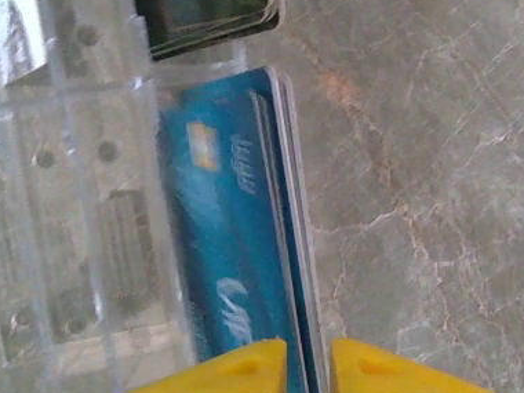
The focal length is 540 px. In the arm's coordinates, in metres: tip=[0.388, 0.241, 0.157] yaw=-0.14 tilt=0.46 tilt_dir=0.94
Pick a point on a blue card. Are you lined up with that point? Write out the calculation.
Blue card: pixel (225, 250)
Spot straight below the gripper: (289, 324)
Gap right in the picture ~ -0.012 m
Gap up in the picture ~ 0.011 m
Picture right, in the arm's axes = (cos(yaw), sin(yaw)) = (cos(-0.14), sin(-0.14)) = (0.990, -0.140)
Picture up, in the arm's axes = (-sin(yaw), cos(yaw)) = (0.140, 0.990)
Move = gap right * picture right + gap up * picture up = -0.012 * (0.990, -0.140) + 0.011 * (0.140, 0.990) = (-0.010, 0.013) m
New position = tip + move = (0.388, 0.241) + (-0.010, 0.013) = (0.378, 0.254) m
Length of the move = sqrt((-0.010)**2 + 0.013**2) = 0.016 m
Lined up (within 0.02 m)? 0.016 < 0.02, so yes
